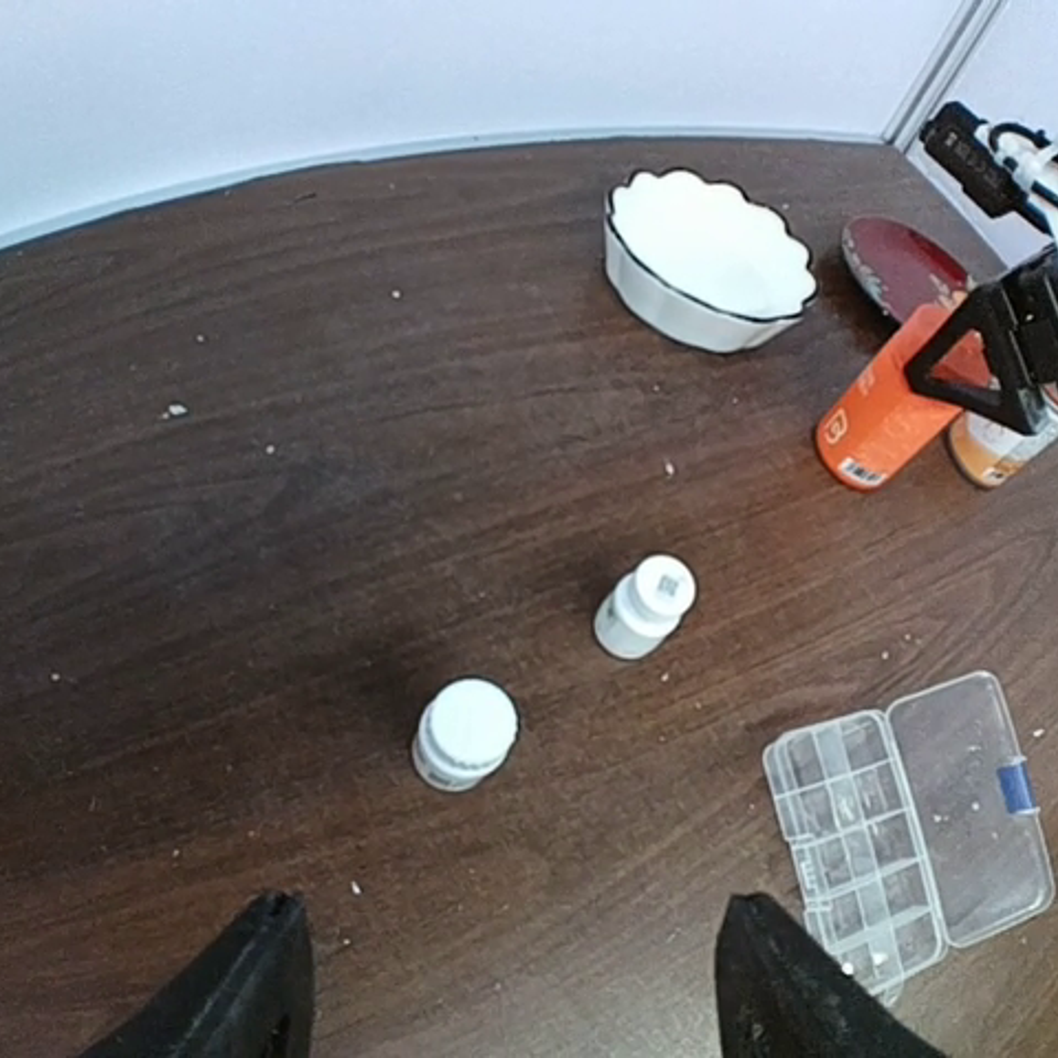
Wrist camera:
Does the bottle seen at (649,605) fit in 50 mm of space side to side? yes
What's the camera depth reading for the bottle seen at (649,605)? A rough figure will do. about 283 mm
Where along the depth axis is the lid seen at (909,810), counting from the camera? A rough figure will do. about 305 mm
